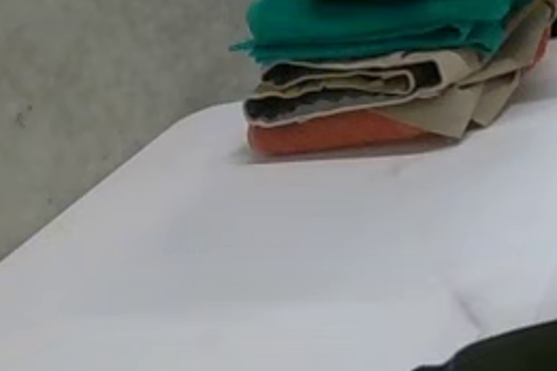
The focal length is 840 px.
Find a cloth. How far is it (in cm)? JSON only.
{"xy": [464, 15], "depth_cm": 58.3}
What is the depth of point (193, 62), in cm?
106.6
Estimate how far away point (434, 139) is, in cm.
65.9
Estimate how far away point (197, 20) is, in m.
1.08
